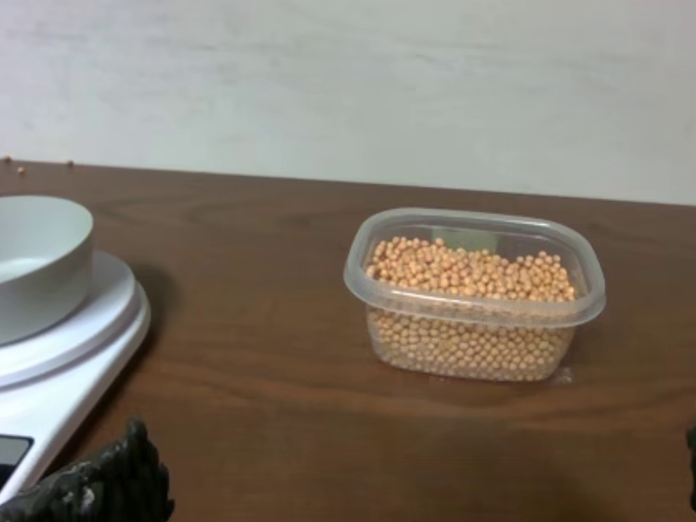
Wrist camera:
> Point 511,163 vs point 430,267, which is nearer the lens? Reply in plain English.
Between point 430,267 and point 511,163, the nearer to the camera turns out to be point 430,267.
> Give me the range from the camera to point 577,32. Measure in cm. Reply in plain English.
Relative to the camera, point 577,32 sits at a depth of 50.3 centimeters.
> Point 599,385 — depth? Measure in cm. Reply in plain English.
Judging by eye, point 599,385 is 33.5 centimeters from the camera.
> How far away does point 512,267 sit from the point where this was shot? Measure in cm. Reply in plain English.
Point 512,267 sits 37.0 centimeters from the camera.
